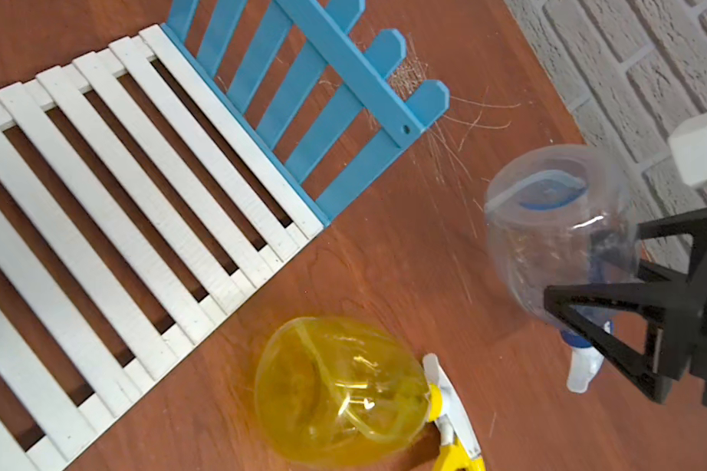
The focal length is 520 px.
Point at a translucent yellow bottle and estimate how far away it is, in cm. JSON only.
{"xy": [341, 393], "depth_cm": 29.9}
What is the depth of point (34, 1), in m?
0.418
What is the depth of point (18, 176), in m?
0.337
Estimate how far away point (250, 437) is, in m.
0.351
